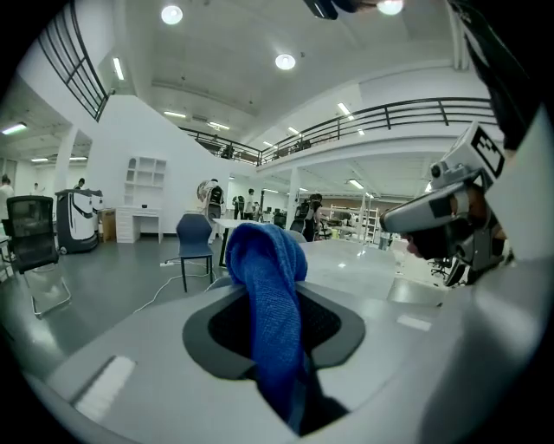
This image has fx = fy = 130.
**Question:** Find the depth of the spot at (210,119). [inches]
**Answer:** 211.6 in

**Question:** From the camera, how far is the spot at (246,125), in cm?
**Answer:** 609.0 cm

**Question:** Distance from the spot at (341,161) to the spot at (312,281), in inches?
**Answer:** 122.7 in

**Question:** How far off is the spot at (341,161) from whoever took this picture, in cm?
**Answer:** 270.4 cm

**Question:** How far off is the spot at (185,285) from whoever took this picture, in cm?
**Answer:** 111.9 cm

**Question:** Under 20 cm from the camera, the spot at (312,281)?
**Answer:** No

